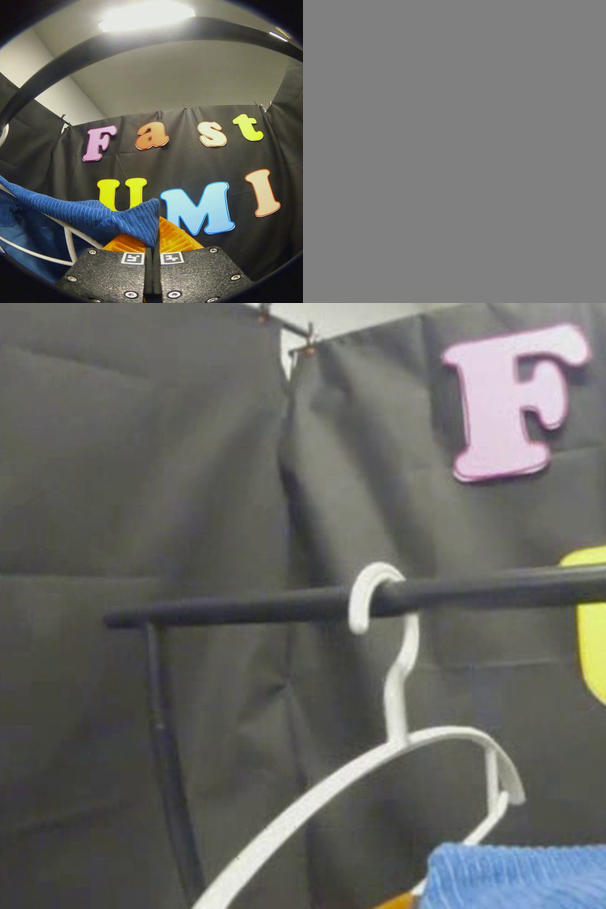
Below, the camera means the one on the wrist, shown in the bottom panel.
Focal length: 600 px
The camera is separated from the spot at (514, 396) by 954 millimetres.
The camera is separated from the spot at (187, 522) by 1001 millimetres.
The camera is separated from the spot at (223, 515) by 1054 millimetres.
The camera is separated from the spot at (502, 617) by 932 millimetres.
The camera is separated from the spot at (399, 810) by 913 millimetres.
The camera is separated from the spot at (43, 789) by 720 millimetres.
